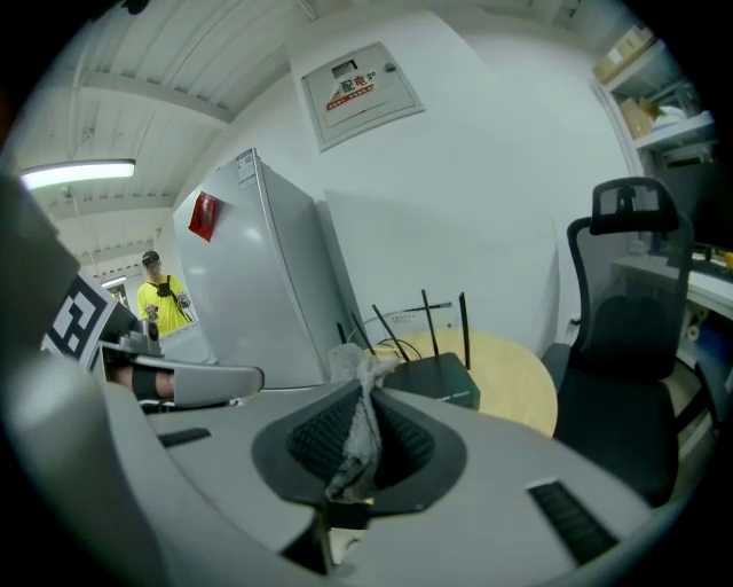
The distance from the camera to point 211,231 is 474 mm.
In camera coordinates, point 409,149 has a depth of 567 mm.
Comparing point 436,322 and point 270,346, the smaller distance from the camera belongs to point 270,346.
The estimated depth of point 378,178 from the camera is 633 mm.
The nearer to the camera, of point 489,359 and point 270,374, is point 489,359.
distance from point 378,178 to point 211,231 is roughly 669 mm
